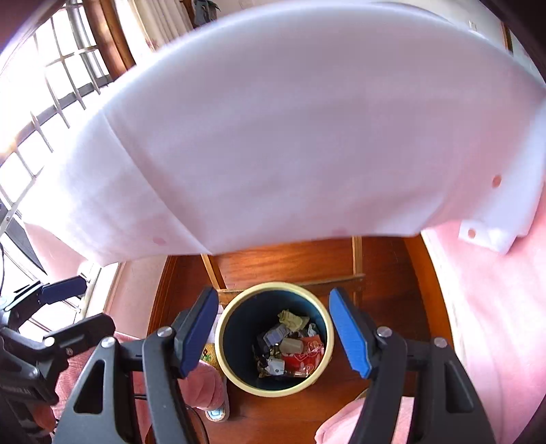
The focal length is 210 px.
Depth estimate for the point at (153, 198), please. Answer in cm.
11.7 centimeters
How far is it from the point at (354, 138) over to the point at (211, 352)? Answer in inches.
26.2 inches
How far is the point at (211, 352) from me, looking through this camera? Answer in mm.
555 millimeters
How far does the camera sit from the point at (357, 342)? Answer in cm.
7.6 centimeters
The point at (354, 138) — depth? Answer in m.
0.085 meters
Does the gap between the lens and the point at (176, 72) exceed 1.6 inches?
yes
